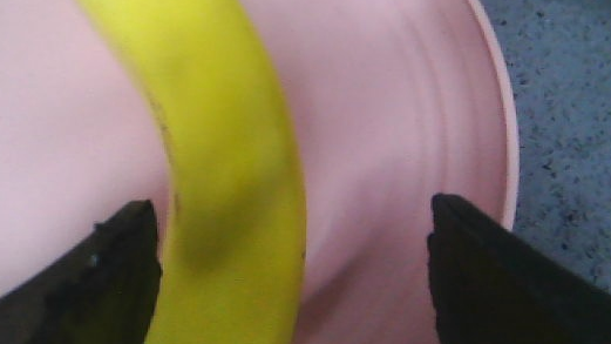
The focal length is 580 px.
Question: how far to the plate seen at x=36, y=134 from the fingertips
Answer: 104 mm.

